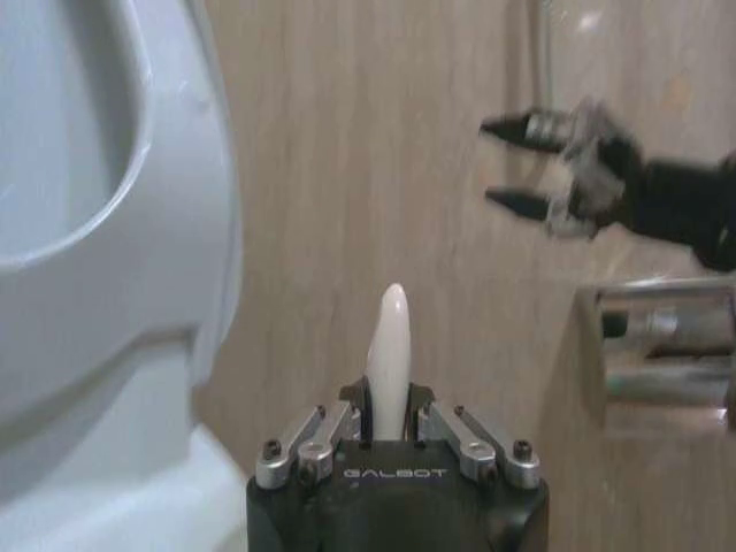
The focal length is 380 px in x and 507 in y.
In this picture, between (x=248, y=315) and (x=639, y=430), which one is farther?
(x=248, y=315)

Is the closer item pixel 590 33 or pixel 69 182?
pixel 69 182

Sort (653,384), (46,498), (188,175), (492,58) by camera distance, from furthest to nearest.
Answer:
(492,58) > (653,384) > (188,175) > (46,498)

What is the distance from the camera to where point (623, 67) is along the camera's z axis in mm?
498

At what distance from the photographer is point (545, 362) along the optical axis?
1.679ft

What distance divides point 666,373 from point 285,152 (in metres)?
0.588

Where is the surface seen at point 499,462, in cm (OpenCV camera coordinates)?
(4.4, 4.6, 12.6)

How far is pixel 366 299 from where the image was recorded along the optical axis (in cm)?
59.2

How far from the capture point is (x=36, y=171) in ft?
0.792

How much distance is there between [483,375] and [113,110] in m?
0.478

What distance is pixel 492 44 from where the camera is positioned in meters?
0.549

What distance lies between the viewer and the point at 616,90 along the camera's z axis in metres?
0.499

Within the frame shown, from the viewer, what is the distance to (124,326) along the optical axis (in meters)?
0.249

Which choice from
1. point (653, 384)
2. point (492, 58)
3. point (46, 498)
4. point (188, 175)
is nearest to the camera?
point (46, 498)

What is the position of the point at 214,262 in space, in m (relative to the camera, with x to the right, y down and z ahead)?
(-0.133, -0.012, 0.322)

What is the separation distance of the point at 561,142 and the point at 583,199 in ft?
0.153

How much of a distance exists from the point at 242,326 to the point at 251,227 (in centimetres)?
13.1

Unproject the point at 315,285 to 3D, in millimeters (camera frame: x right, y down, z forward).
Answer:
(-88, 5, 619)

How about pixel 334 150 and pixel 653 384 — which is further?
pixel 334 150

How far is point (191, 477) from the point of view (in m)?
0.306

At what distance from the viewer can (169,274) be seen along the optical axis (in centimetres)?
27.9

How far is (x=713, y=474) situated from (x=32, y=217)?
2.321 ft

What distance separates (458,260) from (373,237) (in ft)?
0.442
